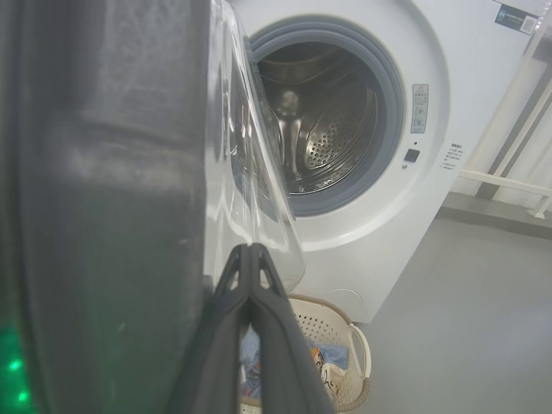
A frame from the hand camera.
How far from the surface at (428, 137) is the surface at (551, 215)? 1.597 meters
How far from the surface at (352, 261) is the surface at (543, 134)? 1.467 meters
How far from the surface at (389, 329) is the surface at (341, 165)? 0.489 meters
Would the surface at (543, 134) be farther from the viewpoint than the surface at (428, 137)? yes
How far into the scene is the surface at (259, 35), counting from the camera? 0.433 meters
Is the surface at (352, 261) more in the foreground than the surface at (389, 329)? yes
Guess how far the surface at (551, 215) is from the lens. 1.548 meters
